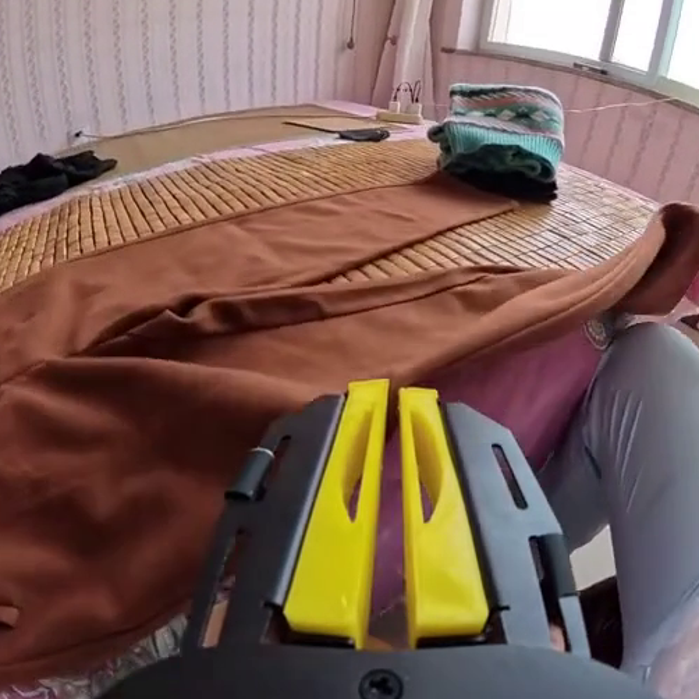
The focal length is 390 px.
Tell me how far into the scene the spot at <280, 210> sits, measured from the camera. Answer in centimeters.
73.5 cm.
The spot at <266, 520> — depth, in centimeters?
7.6 cm.
distance from camera to the spot at <78, 280>, in centimeters?
51.8 cm.
Find the depth of the spot at <85, 387>. Answer in centimeters.
31.4 cm.
Checking: how far is the spot at <550, 423> from my camera right now, in centimeters?
47.4 cm.
